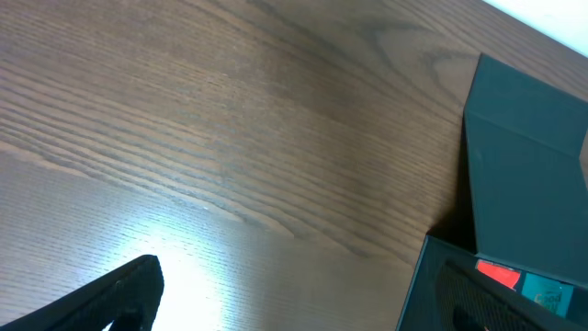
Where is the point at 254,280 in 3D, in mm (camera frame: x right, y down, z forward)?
(-48, 129, 335)

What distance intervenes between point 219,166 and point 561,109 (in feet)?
1.53

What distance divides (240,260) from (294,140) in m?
0.15

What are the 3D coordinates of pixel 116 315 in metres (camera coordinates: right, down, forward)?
(-0.045, 0.038, 0.075)

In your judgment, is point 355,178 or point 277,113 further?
point 355,178

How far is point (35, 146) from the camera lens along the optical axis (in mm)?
284

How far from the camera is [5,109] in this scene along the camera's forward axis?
0.909 feet

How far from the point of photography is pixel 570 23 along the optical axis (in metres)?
0.39

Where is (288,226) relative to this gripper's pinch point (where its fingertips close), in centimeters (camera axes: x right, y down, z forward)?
(-0.9, 3.5, 24.4)

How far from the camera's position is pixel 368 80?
0.35 metres

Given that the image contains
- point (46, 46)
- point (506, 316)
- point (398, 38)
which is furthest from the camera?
point (398, 38)

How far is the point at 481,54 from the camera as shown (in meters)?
0.38

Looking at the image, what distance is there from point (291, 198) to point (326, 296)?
127 mm

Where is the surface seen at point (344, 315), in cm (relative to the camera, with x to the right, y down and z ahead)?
(5.8, 18.1, 36.0)

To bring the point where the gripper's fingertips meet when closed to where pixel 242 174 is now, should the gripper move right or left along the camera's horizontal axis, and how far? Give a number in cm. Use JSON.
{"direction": "left", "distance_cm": 5.8}

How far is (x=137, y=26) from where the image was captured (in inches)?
11.64

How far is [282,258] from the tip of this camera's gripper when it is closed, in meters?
0.26

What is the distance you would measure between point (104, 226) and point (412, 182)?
34.7 cm

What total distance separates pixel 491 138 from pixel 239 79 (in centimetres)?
32.0

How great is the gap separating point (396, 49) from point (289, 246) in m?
0.26

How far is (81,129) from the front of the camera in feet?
0.95

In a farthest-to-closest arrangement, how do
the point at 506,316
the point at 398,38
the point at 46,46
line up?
the point at 398,38
the point at 46,46
the point at 506,316

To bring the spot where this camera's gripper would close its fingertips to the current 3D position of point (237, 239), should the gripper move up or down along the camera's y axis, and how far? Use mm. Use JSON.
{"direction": "down", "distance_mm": 47}

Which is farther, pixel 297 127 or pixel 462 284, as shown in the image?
pixel 297 127

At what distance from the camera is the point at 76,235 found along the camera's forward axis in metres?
0.29

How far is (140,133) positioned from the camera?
30.2cm
